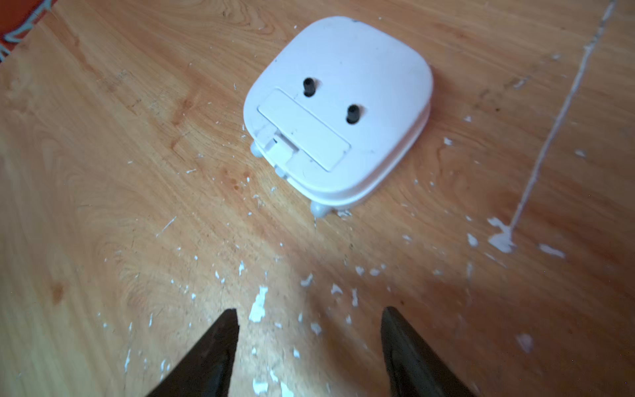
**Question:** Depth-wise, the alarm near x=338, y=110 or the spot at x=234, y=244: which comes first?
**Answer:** the alarm near x=338, y=110

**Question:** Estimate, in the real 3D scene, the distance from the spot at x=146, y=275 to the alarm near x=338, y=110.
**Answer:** approximately 17 cm

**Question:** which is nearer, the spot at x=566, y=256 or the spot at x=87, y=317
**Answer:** the spot at x=566, y=256

